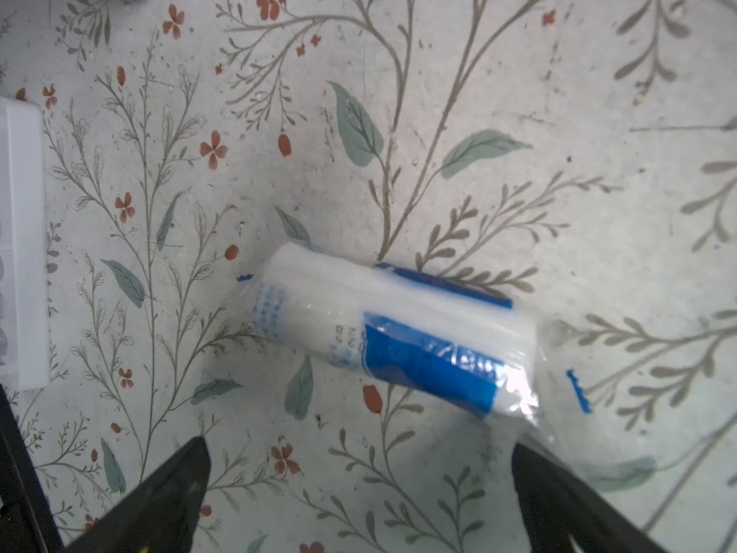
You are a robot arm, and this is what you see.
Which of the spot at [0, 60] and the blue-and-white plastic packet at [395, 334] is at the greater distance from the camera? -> The spot at [0, 60]
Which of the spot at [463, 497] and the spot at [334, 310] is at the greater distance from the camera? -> The spot at [463, 497]
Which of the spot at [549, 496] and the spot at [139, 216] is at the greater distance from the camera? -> The spot at [139, 216]
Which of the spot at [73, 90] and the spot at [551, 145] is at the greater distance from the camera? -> The spot at [73, 90]
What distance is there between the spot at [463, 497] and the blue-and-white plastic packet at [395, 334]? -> 7.4 cm
